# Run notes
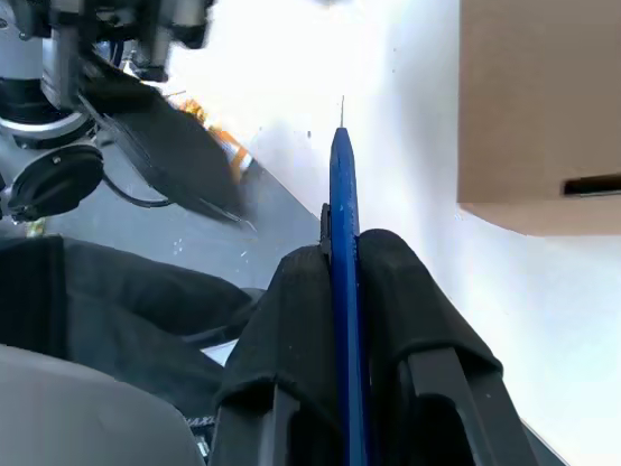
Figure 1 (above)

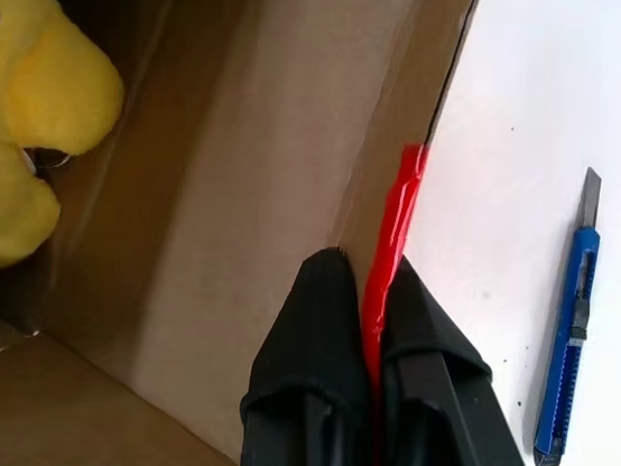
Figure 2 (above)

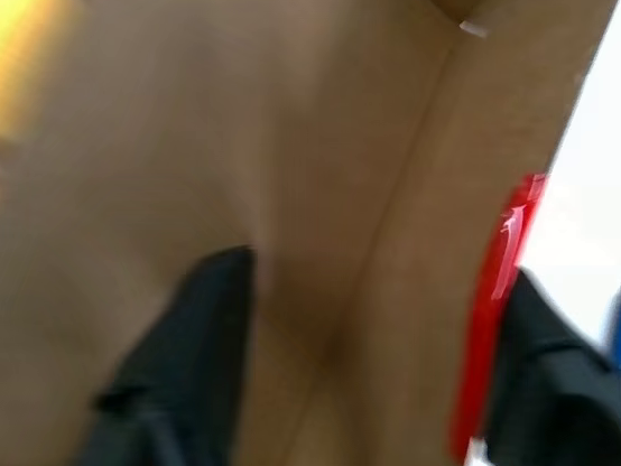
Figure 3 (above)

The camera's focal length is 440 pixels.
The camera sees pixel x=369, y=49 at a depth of 0.153 meters.
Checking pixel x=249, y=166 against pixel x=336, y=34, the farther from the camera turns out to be pixel x=336, y=34.
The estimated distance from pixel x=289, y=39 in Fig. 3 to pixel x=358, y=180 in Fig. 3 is 0.050 meters.
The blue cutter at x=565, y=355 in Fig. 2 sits 0.229 meters from the camera.
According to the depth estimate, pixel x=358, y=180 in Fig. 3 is 0.144 meters from the camera.
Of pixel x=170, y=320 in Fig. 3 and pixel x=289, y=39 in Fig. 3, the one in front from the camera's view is pixel x=170, y=320 in Fig. 3.
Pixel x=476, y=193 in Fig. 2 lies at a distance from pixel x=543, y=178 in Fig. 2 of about 0.040 meters.
